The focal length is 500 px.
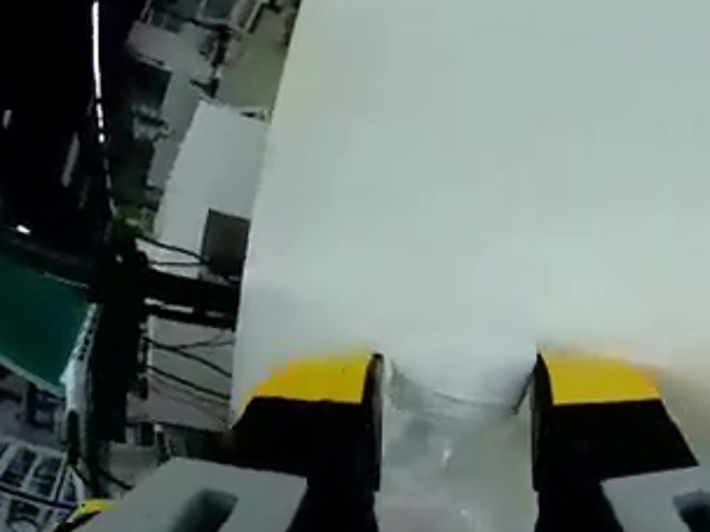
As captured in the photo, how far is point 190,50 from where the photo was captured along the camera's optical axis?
4.638 metres

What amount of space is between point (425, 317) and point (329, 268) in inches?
4.11

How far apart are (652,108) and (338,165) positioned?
209mm

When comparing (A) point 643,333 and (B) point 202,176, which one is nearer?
(A) point 643,333

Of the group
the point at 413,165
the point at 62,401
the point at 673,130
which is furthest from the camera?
the point at 62,401

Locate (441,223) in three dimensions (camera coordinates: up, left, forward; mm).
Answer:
(16, -33, 187)

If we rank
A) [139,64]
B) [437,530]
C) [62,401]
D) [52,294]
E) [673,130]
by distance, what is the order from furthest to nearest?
[139,64], [52,294], [62,401], [437,530], [673,130]

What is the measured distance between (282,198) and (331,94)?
0.100 metres

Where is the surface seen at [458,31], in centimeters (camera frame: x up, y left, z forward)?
(10.2, -4.4, 19.6)

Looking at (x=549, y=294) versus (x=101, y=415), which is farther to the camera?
(x=101, y=415)

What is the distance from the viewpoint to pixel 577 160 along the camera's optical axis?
12.8 cm

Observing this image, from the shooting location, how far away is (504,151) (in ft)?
0.518

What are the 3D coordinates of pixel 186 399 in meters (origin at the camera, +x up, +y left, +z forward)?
(-0.504, 0.608, 1.668)

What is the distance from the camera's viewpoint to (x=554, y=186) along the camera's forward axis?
0.135m

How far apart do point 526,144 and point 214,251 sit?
1795mm

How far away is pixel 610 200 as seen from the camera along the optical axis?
4.55 inches

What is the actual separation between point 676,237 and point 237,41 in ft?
16.064

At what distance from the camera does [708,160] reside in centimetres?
8.9

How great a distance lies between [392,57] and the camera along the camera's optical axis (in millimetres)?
253

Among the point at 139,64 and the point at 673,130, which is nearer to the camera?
the point at 673,130

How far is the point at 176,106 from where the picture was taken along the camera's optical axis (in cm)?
290.8

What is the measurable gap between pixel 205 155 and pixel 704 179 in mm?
1877

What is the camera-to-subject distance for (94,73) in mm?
4447
